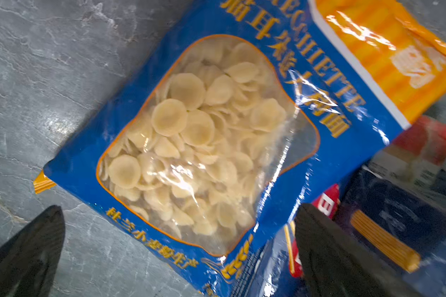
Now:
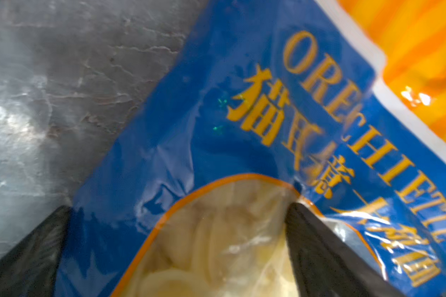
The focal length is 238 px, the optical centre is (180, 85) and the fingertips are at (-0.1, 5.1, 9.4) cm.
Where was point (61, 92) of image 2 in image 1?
[142, 15]
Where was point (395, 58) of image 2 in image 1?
out of view
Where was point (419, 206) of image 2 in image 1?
[329, 79]
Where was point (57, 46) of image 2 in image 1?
out of view
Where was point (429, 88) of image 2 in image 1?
[337, 9]
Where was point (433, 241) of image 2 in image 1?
[344, 108]
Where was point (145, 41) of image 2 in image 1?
out of view
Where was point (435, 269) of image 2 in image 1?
[344, 124]
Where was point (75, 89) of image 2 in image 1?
[149, 15]
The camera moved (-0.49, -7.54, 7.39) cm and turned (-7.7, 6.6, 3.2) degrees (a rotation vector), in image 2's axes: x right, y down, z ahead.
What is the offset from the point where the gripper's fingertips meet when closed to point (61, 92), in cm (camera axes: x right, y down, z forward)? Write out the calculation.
Same point in image 1: (142, 15)
Lens distortion: small, but non-square pixels can throw off triangulation
Depth ≈ 9.9 cm
Right of the camera = (x − centre x) × depth ÷ focal length = (61 − 180) × 9.9 ÷ 238 = -5.0 cm
Down from the camera = (y − centre y) × depth ÷ focal length = (92 − 85) × 9.9 ÷ 238 = 0.3 cm
Offset = (right, down, depth) − fingertips = (-5.0, 0.3, 9.9) − (-0.1, 5.1, 9.4) = (-4.9, -4.8, 0.5) cm
Would closing now pinch that exact spot? no
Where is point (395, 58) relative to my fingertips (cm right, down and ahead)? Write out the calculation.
Same point in image 1: out of view, so can't triangulate
Depth ≈ 7.4 cm
Right of the camera = (x − centre x) × depth ÷ focal length = (395 − 180) × 7.4 ÷ 238 = 6.7 cm
Down from the camera = (y − centre y) × depth ÷ focal length = (58 − 85) × 7.4 ÷ 238 = -0.8 cm
Offset = (right, down, depth) − fingertips = (6.7, -0.8, 7.4) − (-0.1, 5.1, 9.4) = (6.8, -5.9, -2.0) cm
Would closing now pinch that exact spot? no
